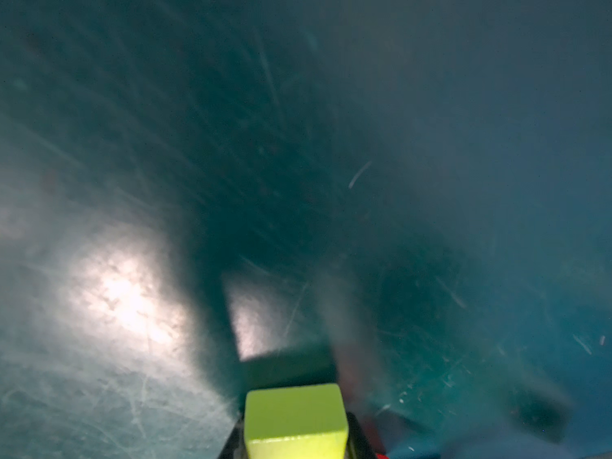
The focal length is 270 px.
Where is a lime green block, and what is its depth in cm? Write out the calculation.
Position in the image: (295, 419)
Endpoints: (244, 435), (347, 435)
Size in pixels = 347 - 244 = 103 px
Actual size ≈ 2.9 cm
Distance = focal length · actual size / size in pixels = 270 · 2.9 / 103 = 7.6 cm
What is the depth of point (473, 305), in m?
0.087
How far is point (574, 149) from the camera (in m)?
0.065
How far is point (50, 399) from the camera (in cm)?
7.3
